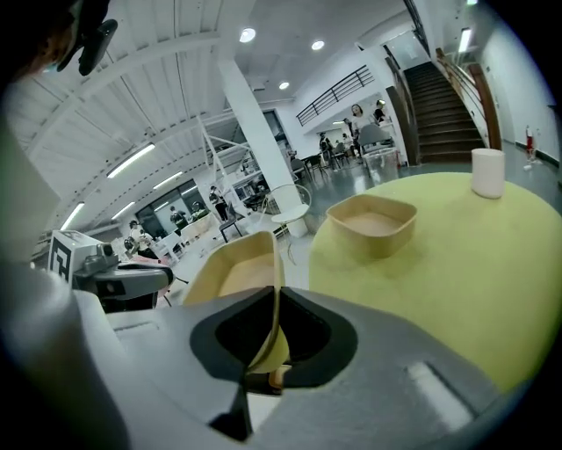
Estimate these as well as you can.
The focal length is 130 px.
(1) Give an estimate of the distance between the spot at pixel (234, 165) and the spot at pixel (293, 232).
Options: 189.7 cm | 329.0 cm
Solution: 189.7 cm
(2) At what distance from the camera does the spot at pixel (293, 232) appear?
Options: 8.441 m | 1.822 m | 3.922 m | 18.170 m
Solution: 1.822 m
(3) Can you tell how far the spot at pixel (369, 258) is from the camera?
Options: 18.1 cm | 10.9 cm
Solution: 18.1 cm
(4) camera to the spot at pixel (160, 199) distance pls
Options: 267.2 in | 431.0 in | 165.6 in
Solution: 165.6 in
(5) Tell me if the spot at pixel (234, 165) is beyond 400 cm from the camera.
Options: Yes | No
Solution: No
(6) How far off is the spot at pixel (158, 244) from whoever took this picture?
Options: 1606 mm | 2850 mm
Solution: 2850 mm
